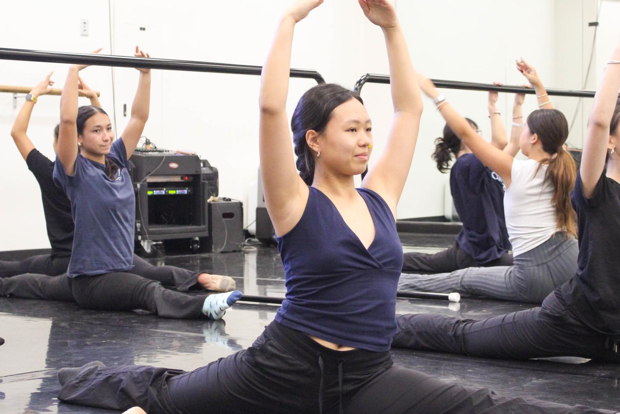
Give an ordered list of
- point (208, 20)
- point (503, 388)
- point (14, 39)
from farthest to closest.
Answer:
point (208, 20)
point (14, 39)
point (503, 388)

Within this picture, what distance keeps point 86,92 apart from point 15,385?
1824 mm

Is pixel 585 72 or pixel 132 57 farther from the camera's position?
pixel 585 72

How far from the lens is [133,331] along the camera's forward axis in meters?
3.43

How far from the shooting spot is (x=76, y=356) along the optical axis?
297cm

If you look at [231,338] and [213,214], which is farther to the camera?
[213,214]

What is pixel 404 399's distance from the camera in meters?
1.91

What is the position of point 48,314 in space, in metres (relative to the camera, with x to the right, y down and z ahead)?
(-1.15, 0.47, 3.87)

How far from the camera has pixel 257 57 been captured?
25.6 feet

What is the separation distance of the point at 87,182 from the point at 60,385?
57.8 inches

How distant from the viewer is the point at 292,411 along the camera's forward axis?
193 cm

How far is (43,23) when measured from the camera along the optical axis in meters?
6.38

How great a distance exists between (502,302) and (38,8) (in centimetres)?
413

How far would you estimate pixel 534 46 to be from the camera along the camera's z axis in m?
8.35

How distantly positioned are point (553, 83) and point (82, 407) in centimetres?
691

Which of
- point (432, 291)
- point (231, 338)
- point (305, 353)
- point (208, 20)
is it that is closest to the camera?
point (305, 353)

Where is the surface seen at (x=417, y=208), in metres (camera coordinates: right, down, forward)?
(1.07, 0.01, 8.58)

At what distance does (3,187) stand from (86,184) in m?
2.74

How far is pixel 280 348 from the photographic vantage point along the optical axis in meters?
1.89

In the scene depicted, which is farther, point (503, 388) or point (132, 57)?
point (132, 57)

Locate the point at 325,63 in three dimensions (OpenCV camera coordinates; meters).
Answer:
(0.15, -1.37, 8.33)

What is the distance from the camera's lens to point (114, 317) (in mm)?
3763

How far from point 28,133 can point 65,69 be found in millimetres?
555
